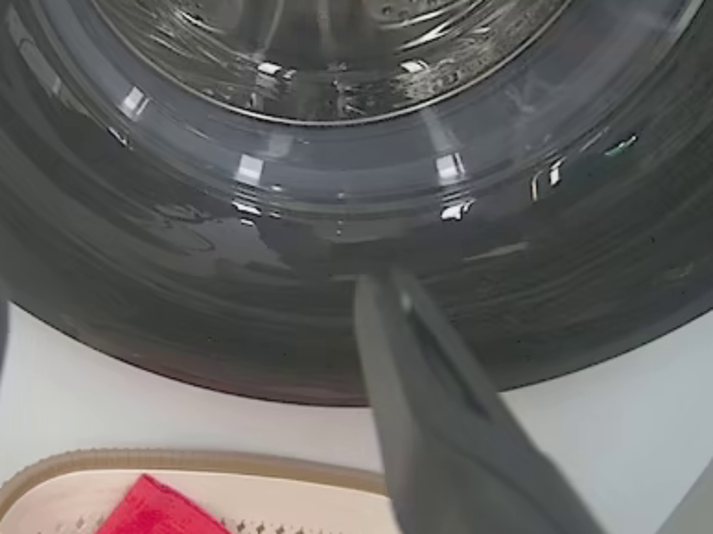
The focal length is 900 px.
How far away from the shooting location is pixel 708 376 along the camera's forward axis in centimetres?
50.9

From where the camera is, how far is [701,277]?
44.0cm

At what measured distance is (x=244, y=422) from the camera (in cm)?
53.1

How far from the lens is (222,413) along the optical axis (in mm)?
525

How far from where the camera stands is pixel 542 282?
442 millimetres

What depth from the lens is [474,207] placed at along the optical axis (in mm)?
438
